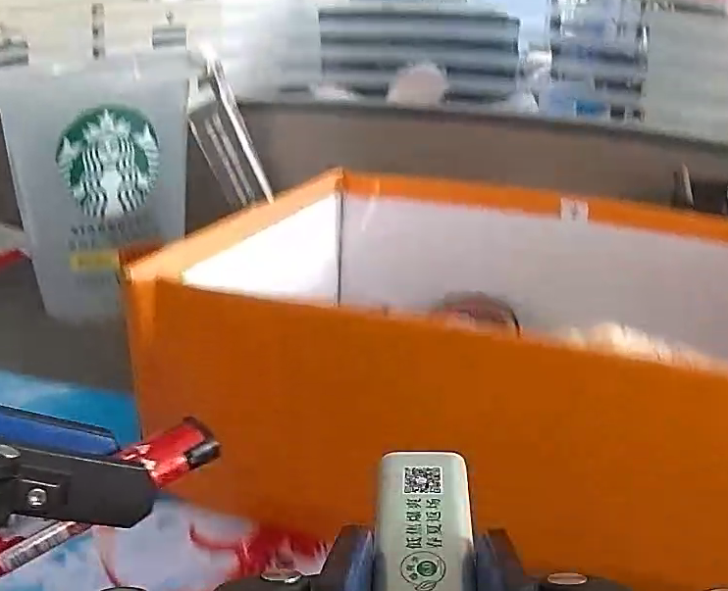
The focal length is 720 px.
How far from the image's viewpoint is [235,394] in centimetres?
26.2

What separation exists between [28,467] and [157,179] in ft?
1.119

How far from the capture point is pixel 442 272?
0.424 meters

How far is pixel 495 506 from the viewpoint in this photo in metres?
0.230

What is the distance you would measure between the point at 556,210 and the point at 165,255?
0.209m

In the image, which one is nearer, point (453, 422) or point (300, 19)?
point (453, 422)

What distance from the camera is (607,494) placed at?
8.37 inches

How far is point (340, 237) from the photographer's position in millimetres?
448

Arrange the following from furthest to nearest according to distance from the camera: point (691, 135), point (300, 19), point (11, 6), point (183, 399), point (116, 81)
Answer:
point (11, 6) > point (300, 19) > point (691, 135) > point (116, 81) > point (183, 399)

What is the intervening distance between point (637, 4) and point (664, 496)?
0.375m

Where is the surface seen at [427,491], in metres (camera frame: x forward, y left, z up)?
(0.145, -0.013, -0.040)

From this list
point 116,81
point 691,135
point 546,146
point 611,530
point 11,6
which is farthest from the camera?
point 11,6

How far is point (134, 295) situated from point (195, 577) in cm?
10.9

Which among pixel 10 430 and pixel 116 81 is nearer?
pixel 10 430

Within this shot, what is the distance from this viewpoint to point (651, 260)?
37.1 cm

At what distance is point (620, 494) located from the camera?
0.691ft

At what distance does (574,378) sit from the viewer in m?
0.206

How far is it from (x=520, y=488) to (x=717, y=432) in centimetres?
6.6

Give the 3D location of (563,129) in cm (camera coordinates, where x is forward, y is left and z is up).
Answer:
(49.7, -13.9, 11.9)

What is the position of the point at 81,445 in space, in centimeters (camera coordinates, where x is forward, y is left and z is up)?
(19.0, 7.9, -4.0)

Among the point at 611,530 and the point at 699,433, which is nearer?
the point at 699,433

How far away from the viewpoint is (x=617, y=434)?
0.205m

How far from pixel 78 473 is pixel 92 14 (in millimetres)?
580
